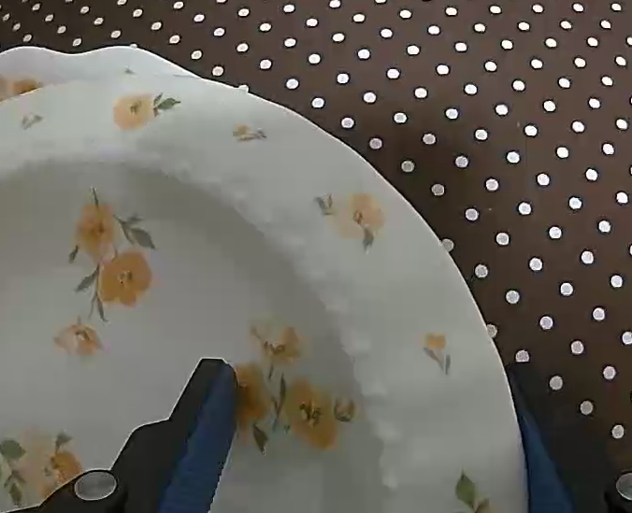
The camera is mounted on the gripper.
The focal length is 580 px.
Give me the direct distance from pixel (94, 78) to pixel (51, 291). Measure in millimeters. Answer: around 58 mm
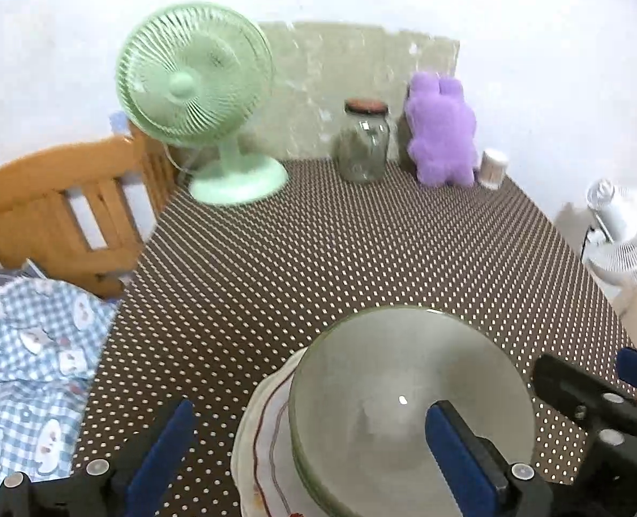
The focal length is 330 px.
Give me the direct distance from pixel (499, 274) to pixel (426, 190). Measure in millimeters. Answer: around 219 mm
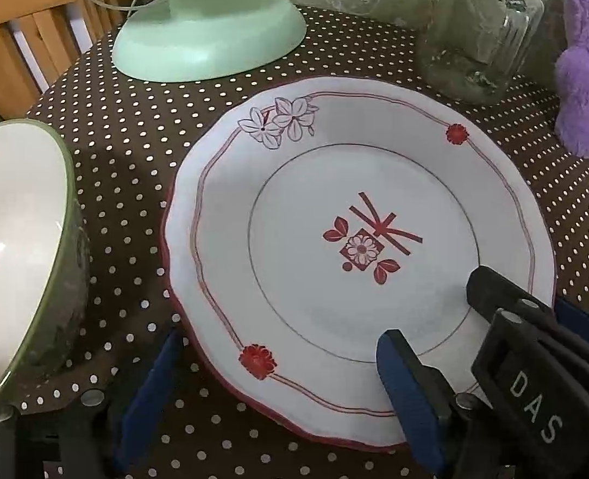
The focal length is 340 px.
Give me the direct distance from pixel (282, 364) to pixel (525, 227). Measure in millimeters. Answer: around 130 mm
